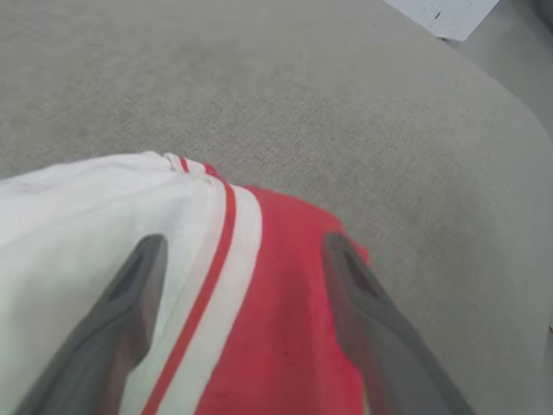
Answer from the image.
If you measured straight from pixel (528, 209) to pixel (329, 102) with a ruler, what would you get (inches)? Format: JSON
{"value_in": 6.7}
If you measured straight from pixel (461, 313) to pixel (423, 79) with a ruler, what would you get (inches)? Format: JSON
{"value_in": 8.0}
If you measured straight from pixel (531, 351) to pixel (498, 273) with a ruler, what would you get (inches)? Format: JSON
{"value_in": 1.9}
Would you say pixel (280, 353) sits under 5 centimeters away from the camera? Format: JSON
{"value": false}
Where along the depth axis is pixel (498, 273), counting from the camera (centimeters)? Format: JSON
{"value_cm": 24.4}
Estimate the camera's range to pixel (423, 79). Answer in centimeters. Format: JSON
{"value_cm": 33.4}
